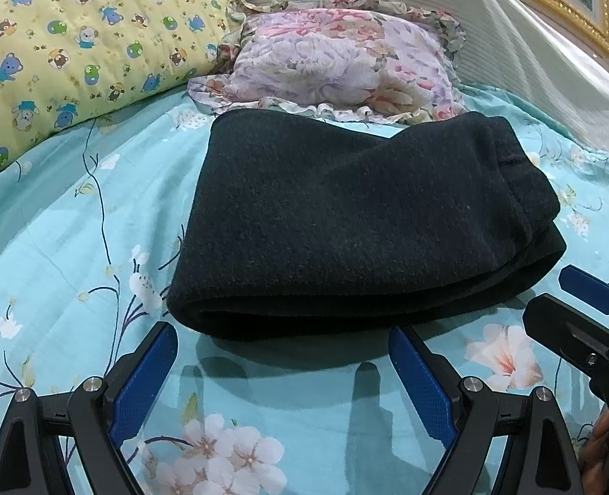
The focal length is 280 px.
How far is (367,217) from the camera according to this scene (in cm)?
11.8

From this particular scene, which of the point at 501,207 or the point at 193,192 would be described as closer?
the point at 501,207

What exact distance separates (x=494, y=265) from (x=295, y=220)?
0.110 metres

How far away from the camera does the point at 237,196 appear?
0.114 meters

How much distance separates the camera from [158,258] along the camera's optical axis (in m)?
0.159

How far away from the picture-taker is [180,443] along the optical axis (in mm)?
88

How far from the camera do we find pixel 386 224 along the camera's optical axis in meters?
0.117

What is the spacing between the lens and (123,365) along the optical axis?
74mm

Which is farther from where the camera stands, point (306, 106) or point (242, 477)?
point (306, 106)

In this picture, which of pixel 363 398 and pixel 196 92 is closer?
pixel 363 398

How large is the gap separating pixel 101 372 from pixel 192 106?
356 mm

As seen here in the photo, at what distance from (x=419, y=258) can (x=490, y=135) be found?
4.85 inches

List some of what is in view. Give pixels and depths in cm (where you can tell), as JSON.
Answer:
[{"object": "black pants", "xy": [352, 222], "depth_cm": 11.5}, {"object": "floral ruffled pillow", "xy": [344, 64], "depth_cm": 35.5}, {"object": "turquoise floral bedsheet", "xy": [48, 230], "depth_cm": 16.2}, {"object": "striped white headboard cushion", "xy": [449, 4]}, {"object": "yellow cartoon-print pillow", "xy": [80, 50], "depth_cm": 18.9}]

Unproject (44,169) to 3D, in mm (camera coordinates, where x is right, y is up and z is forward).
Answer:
(-279, 85, 202)

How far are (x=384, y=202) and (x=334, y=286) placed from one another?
4.9 centimetres

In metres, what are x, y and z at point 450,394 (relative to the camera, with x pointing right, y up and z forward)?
(0.044, -0.043, 0.068)

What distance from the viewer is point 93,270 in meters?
0.147

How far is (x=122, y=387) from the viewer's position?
64 millimetres
